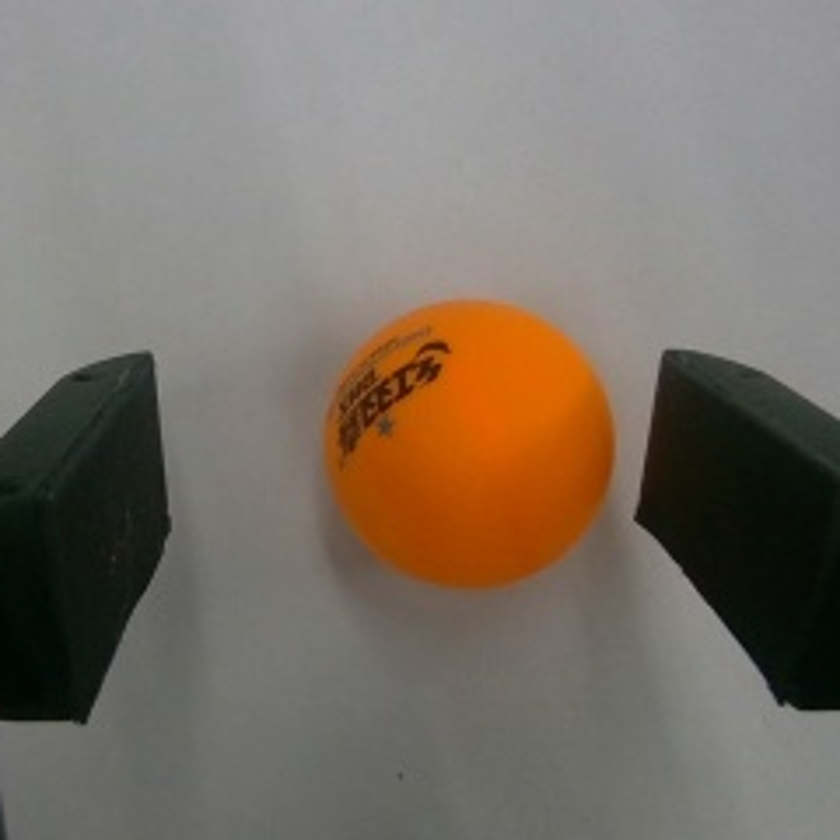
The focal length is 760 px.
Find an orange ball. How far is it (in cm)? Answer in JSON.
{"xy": [470, 439], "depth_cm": 9.2}
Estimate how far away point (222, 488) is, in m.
0.130
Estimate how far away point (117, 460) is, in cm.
8.3
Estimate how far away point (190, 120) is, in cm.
13.2
